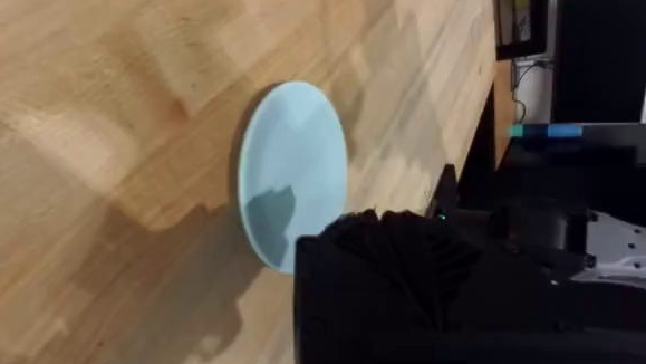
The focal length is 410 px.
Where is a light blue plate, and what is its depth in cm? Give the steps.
Position in the image: (292, 175)
Opposite edges: (292, 82), (292, 272)
Apparent size = 272 - 82 = 190 px
True size ~ 11.4 cm
Depth = focal length * true size / apparent size = 410 * 11.4 / 190 = 24.6 cm
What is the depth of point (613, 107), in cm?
191.0
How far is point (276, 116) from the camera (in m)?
0.227
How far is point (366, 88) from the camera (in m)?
0.332
